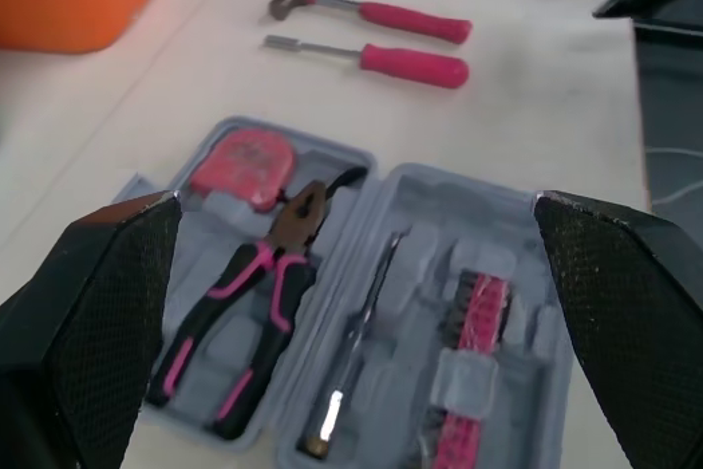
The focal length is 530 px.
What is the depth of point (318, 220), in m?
0.319
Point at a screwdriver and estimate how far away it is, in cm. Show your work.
Location: (433, 69)
Endpoints: (268, 36), (467, 76)
Apparent size = sqrt((467 - 268)**2 + (76 - 36)**2) = 203 px
Real size ~ 17.3 cm
Depth = focal length * real size / apparent size = 530 * 17.3 / 203 = 45.2 cm
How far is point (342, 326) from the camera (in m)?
0.274
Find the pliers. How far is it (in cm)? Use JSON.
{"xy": [280, 255], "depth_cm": 30.9}
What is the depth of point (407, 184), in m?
0.335
